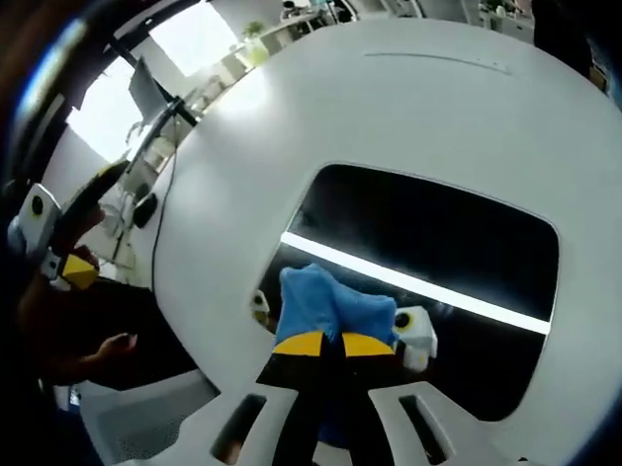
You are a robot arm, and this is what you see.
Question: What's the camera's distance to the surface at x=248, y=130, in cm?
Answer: 31.4 cm from the camera.

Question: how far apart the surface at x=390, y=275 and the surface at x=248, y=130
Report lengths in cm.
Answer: It's about 31.7 cm.

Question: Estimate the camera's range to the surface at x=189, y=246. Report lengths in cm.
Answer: The depth is 25.1 cm.

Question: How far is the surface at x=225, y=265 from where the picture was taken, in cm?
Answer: The surface at x=225, y=265 sits about 20.5 cm away.

